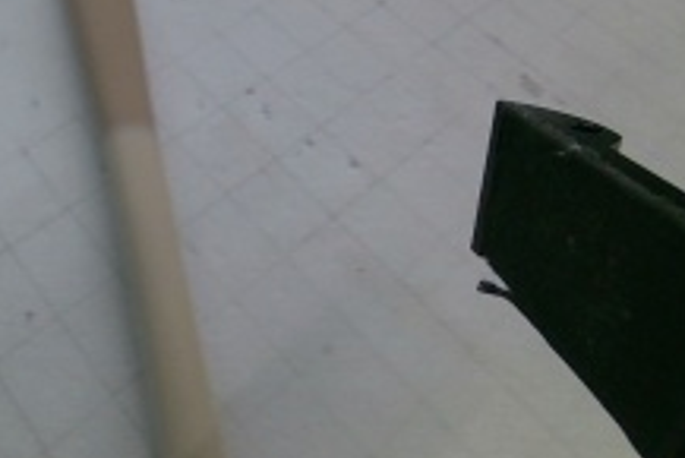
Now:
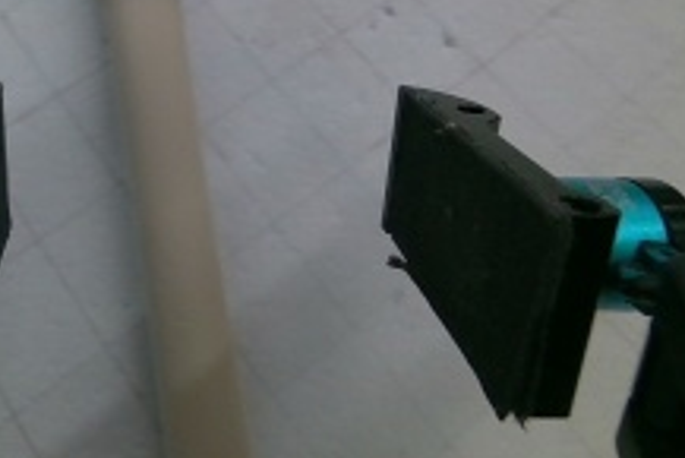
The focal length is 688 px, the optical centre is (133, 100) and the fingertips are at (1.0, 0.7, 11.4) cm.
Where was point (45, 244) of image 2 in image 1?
[63, 319]
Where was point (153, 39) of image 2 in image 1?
[137, 162]
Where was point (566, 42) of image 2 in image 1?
[438, 162]
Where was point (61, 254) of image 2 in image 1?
[76, 326]
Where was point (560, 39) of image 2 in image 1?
[433, 160]
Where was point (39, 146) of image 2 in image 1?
[55, 246]
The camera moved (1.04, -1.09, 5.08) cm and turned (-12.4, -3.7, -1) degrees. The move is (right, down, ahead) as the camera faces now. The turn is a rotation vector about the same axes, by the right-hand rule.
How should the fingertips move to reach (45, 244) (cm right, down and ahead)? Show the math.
Same point in image 1: (63, 319)
Lens distortion: small
Corrected for the turn = (63, 319) rotated by (12.4, 3.7, 1) degrees = (107, 162)
Parallax in y = 162 - 244 = -82 px
Pixels from centre = 162 - 100 = 62 px
Depth = (focal length * move down - pixels from centre * move ahead) / parallax = (688 * (-1.09) - 62 * 5.08) / (-82) = (-749.92 - 314.96) / (-82) = -1064.88 / (-82) = 13.0 cm
Right of the camera = (x - centre x) * depth / focal length = (45 - 133) * 13.0 / 688 = -1.7 cm
Down from the camera = (y - centre y) * depth / focal length = (244 - 100) * 13.0 / 688 = 2.7 cm
Offset = (right, down, depth) - fingertips = (-1.7, 2.7, 13.0) - (1.0, 0.7, 11.4) = (-2.7, 2.0, 1.6) cm
Between the fingers? no
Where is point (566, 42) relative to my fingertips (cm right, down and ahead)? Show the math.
Same point in image 1: (438, 162)
Lens distortion: small
Corrected for the turn = (438, 162) rotated by (12.4, 3.7, 1) degrees = (494, 18)
Parallax in x = 494 - 566 = -72 px
Pixels from centre = 494 - 133 = 361 px
Depth = (focal length * move right - pixels from centre * move ahead) / parallax = (688 * 1.04 - 361 * 5.08) / (-72) = (715.52 - 1833.88) / (-72) = -1118.36 / (-72) = 15.5 cm
Right of the camera = (x - centre x) * depth / focal length = (566 - 133) * 15.5 / 688 = 9.8 cm
Down from the camera = (y - centre y) * depth / focal length = (42 - 100) * 15.5 / 688 = -1.3 cm
Offset = (right, down, depth) - fingertips = (9.8, -1.3, 15.5) - (1.0, 0.7, 11.4) = (8.8, -2.0, 4.1) cm
Between the fingers? no
